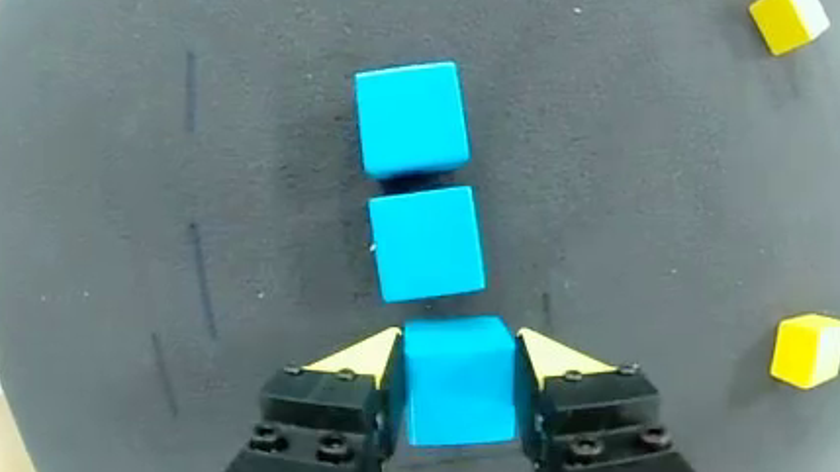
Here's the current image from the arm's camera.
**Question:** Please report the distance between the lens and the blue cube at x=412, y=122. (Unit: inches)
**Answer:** Roughly 4.6 in.

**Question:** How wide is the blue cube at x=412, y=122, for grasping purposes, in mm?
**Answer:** Probably around 31 mm.

